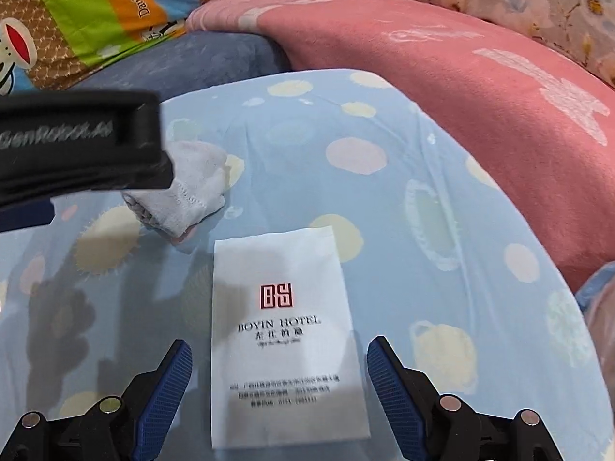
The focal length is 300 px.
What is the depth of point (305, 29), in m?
0.399
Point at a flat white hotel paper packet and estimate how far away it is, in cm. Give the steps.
Pixel: (285, 340)
Edges: (211, 344), (353, 332)
Span in the image = sqrt((353 - 211)^2 + (344 - 332)^2) = 143 px
Physical span ≈ 6.9 cm
Depth = focal length * physical span / span in the image = 300 * 6.9 / 143 = 14.5 cm
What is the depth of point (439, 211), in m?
0.174
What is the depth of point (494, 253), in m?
0.152
